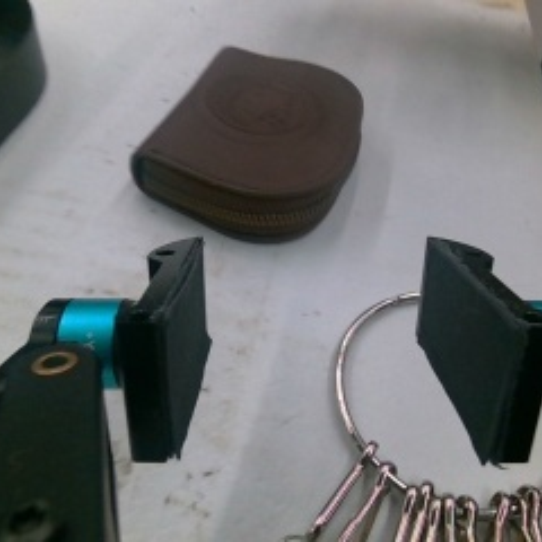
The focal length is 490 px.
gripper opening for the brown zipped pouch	8.2 centimeters.
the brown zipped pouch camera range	20.2 centimeters.
